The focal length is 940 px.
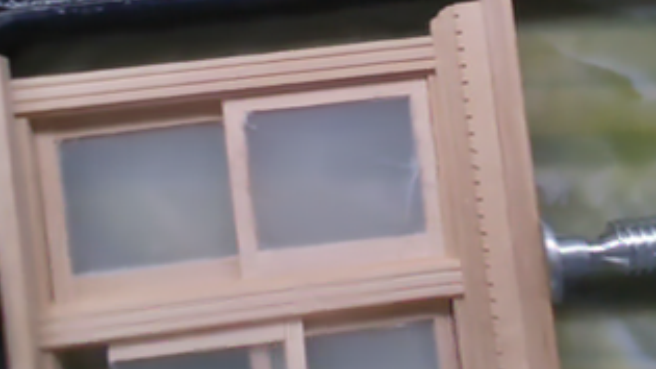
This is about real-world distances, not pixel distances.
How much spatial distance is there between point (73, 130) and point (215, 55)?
0.151 ft

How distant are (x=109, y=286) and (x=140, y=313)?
0.56 inches

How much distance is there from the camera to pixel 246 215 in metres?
0.26

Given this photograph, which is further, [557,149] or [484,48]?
[557,149]

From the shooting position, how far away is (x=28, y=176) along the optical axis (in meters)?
0.26

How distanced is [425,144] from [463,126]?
1.3 cm

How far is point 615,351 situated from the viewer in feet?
0.90

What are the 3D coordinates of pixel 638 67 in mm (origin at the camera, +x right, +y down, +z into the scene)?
(91, -34, 274)

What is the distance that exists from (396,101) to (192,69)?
0.06m

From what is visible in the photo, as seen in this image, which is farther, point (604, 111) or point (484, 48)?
point (604, 111)

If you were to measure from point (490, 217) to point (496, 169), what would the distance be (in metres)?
0.01

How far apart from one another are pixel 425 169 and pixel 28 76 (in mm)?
119

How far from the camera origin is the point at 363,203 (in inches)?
10.47

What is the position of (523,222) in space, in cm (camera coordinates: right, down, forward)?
(5.2, 1.0, 25.1)

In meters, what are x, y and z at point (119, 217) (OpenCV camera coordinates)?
(-0.059, 0.009, 0.268)

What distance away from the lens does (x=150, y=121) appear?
0.867 feet

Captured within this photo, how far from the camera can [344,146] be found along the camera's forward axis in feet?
0.87

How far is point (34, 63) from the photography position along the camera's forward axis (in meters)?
0.27

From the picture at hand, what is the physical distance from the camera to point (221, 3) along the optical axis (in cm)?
26.6

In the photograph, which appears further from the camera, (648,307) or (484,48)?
(648,307)

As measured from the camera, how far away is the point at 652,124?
27.4 cm
